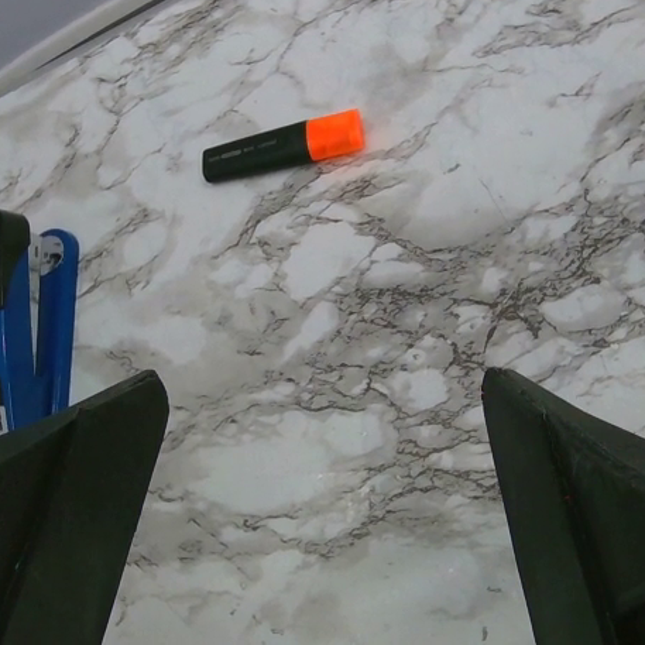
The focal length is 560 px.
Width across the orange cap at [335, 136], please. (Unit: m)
About 0.033m.
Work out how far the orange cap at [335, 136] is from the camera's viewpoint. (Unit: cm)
About 33.0cm.
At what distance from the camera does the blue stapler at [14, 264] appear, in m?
About 0.327m.
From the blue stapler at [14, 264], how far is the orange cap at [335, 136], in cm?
About 20.6cm.
